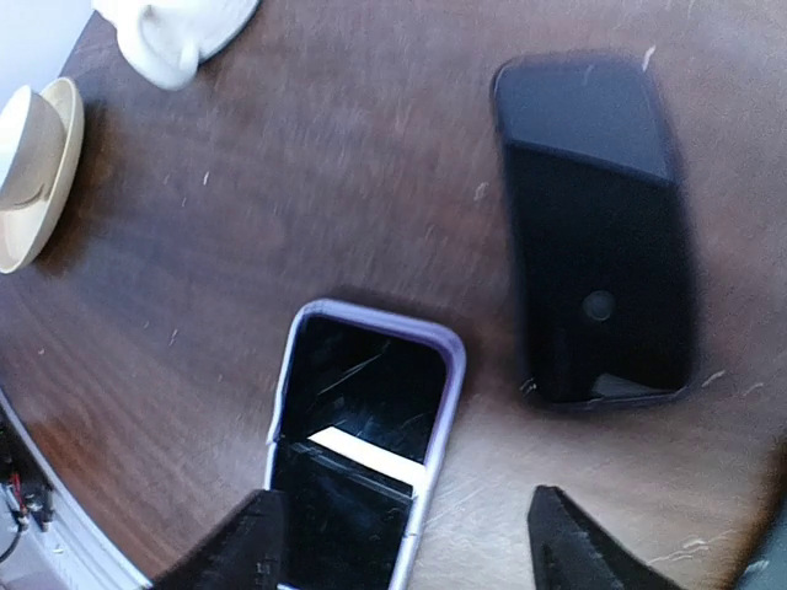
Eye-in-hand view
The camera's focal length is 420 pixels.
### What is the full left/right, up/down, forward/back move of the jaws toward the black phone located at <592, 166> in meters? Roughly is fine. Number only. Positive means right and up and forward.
[0.08, 0.07, 0.10]

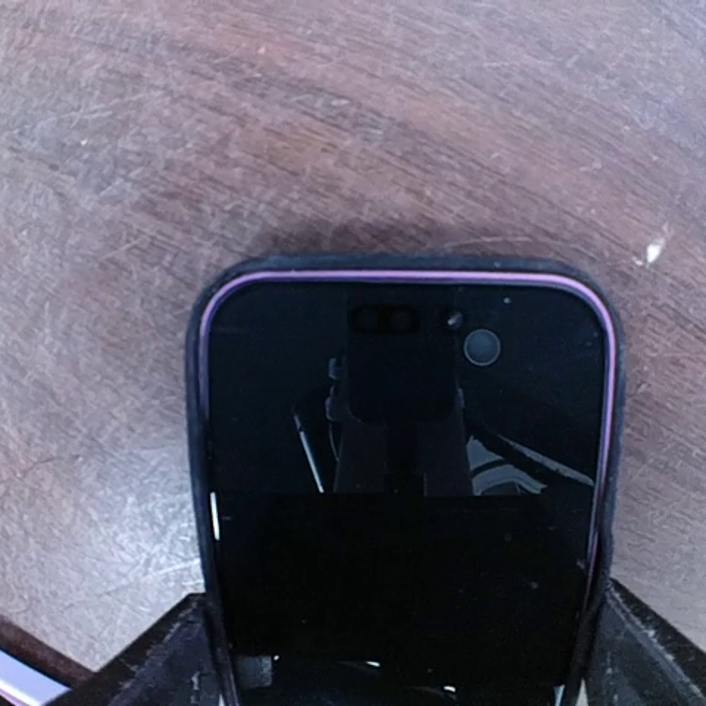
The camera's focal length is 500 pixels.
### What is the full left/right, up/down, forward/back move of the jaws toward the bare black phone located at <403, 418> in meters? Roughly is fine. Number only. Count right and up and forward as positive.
[0.00, 0.05, 0.01]

